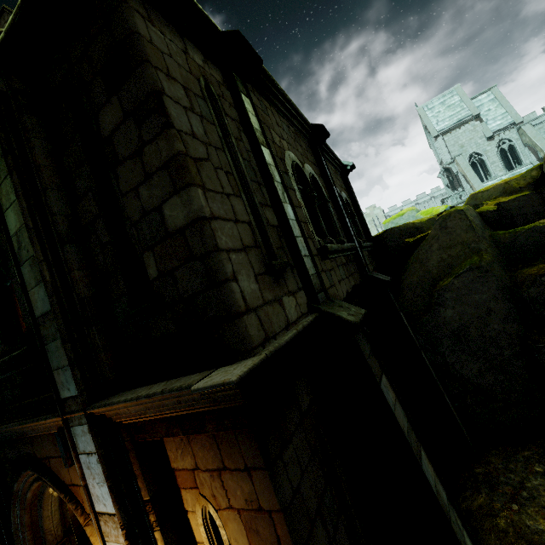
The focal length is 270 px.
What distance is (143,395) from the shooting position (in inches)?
95.0

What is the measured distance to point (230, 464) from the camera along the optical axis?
2.63 metres

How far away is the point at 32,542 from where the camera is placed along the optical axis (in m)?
4.42

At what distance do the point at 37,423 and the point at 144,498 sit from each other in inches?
69.8

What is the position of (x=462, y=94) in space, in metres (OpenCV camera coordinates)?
(25.49, -23.90, 36.50)

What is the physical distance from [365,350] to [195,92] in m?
3.88

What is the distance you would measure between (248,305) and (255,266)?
0.53 metres

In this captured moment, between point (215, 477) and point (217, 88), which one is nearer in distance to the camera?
point (215, 477)

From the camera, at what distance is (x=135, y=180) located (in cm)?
272

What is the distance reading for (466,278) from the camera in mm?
7340

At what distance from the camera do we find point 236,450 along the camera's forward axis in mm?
2594

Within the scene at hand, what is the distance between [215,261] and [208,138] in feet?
5.03

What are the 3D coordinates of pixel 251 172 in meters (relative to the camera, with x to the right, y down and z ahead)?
(-0.28, -1.36, 3.69)

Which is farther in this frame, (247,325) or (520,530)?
(520,530)

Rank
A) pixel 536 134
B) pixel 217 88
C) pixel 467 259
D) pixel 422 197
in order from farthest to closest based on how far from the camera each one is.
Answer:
pixel 422 197 → pixel 536 134 → pixel 467 259 → pixel 217 88

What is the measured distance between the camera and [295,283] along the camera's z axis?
12.0ft

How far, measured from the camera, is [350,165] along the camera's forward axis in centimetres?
1051

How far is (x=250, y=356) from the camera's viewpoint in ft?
7.70

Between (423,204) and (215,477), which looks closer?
(215,477)

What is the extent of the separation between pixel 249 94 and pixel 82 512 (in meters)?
6.32

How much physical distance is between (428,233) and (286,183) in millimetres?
6920

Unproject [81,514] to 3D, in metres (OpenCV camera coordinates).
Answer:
(-2.40, 3.04, 3.42)

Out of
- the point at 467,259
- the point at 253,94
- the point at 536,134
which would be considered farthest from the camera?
the point at 536,134
